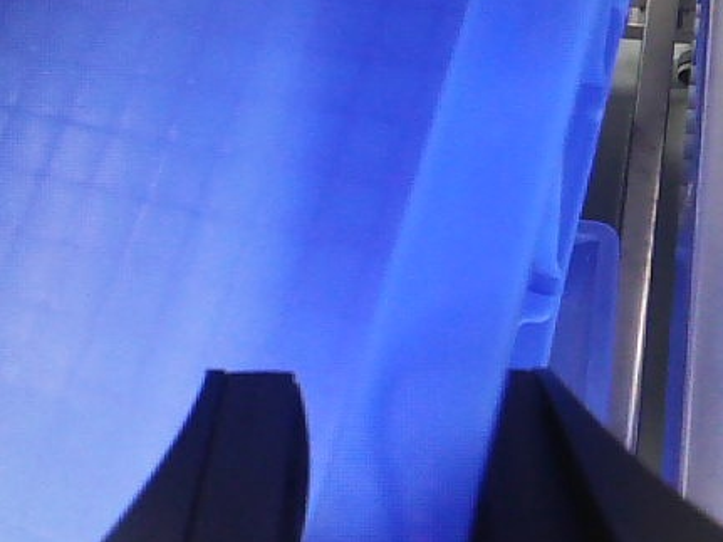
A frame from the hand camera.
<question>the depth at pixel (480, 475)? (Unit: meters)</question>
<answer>0.096 m</answer>
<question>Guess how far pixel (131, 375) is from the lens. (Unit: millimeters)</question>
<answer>268 mm</answer>
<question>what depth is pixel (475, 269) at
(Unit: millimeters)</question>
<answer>115 mm</answer>
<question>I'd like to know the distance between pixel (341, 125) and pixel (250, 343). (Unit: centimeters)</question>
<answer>8.0 cm</answer>
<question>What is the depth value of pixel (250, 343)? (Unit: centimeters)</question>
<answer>26.3 cm</answer>
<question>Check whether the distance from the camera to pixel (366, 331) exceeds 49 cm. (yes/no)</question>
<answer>No</answer>
